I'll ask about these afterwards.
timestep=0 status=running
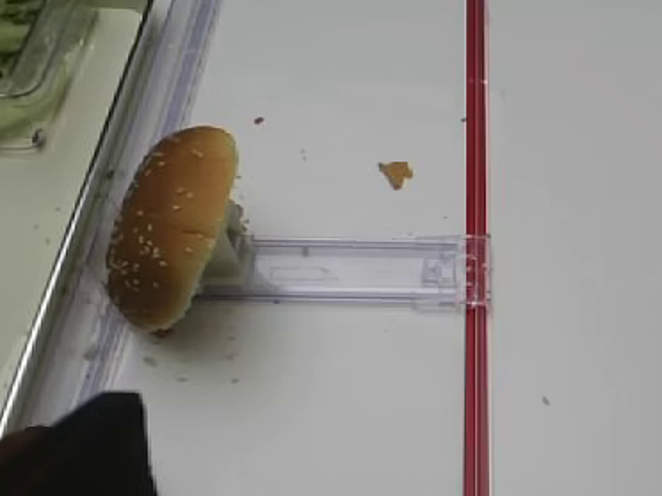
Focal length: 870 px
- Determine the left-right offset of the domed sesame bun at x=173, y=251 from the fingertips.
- My estimate is 10.5 centimetres to the left.
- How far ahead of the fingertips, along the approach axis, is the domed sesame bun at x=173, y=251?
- Around 20.2 centimetres forward.
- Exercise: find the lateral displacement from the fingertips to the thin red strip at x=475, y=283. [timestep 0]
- 1.1 centimetres to the right, more or less.
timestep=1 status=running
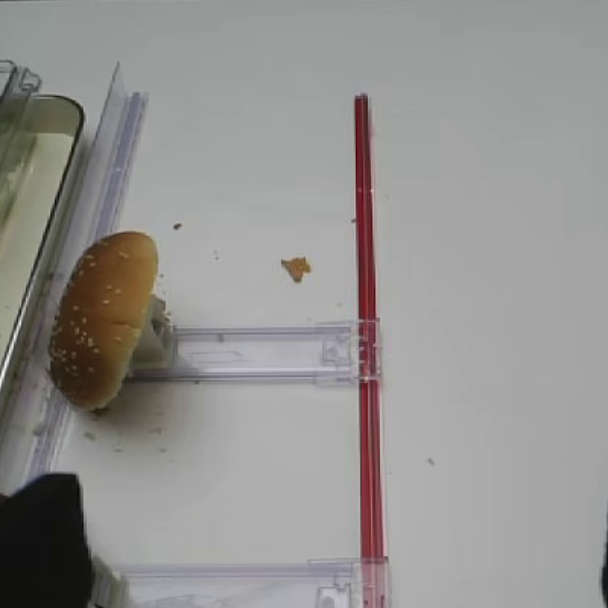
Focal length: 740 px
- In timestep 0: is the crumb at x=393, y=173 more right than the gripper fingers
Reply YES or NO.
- NO.
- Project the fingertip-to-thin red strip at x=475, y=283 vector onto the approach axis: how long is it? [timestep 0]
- About 26.8 centimetres.
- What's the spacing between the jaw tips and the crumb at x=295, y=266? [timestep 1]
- It's 33.5 centimetres.
